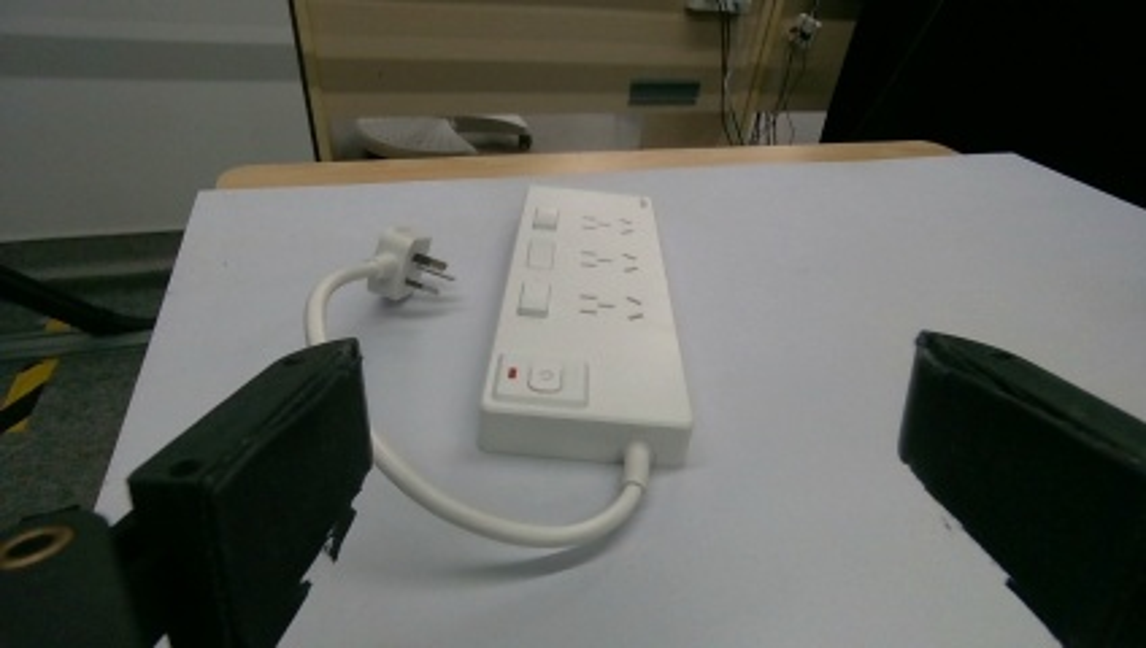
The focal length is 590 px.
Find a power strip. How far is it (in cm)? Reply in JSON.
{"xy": [587, 390], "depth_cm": 24.0}
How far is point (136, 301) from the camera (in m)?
1.297
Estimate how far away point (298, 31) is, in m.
1.234
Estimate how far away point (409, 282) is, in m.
0.297
